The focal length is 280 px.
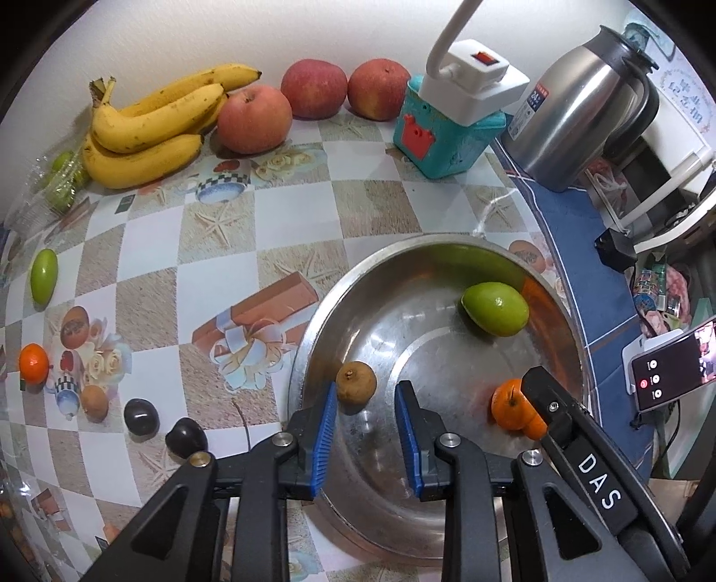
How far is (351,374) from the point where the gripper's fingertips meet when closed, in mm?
23

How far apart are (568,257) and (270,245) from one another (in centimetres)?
32.0

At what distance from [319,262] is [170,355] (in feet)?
0.428

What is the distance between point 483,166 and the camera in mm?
268

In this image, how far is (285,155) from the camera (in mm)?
224

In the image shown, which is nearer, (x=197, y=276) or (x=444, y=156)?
(x=197, y=276)

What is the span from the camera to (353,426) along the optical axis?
0.169 metres

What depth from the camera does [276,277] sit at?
0.621 feet

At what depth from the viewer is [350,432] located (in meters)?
0.168

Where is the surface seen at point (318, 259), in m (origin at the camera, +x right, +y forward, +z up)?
(-0.032, 0.198, 0.041)

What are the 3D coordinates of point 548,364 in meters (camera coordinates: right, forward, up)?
(0.165, 0.201, -0.044)

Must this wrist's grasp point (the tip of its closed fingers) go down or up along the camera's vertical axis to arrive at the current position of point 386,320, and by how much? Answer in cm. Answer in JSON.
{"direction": "up", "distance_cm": 3.1}

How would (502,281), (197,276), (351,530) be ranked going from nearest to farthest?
1. (351,530)
2. (197,276)
3. (502,281)

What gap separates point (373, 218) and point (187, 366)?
182 mm

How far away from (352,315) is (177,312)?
0.423 ft

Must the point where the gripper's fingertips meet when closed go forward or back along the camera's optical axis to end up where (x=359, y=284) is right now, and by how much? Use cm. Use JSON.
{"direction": "forward", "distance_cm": 3.5}

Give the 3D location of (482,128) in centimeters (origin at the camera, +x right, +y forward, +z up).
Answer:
(10.0, 17.5, 15.5)

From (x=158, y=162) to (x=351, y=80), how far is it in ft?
0.721

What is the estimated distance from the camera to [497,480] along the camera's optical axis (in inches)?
2.48

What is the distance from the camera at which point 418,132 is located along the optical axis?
0.210m

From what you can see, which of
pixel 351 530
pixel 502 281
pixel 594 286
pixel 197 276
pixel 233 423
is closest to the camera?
pixel 351 530

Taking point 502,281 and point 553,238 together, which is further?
point 553,238

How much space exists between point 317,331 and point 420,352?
0.263 feet

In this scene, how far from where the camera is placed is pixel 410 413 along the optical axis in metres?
0.094

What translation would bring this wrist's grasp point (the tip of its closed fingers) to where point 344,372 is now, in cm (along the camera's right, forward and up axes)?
(-1.0, 2.5, 0.2)

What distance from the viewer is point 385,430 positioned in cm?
17.3

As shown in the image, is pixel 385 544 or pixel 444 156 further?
pixel 444 156
